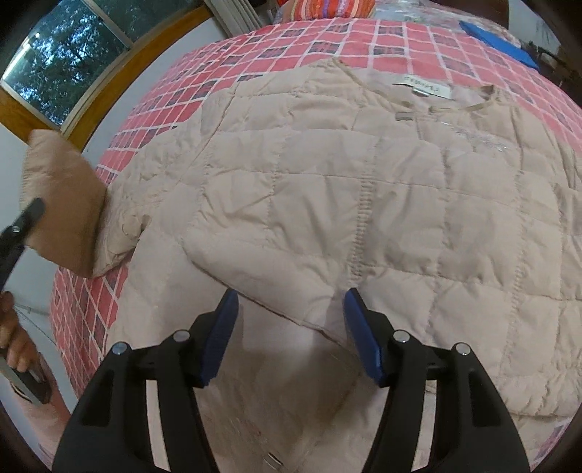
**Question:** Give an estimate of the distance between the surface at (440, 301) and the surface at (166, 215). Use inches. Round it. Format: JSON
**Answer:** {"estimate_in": 9}

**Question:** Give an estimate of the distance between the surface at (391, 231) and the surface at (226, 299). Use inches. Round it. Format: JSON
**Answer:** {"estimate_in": 4}

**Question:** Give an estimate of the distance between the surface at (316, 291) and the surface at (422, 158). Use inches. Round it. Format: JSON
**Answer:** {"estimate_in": 5}

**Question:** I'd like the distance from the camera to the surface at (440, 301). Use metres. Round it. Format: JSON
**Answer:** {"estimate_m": 0.10}

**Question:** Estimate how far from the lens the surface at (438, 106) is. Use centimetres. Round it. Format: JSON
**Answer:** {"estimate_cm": 14}

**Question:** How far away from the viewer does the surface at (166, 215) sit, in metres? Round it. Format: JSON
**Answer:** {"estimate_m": 0.18}

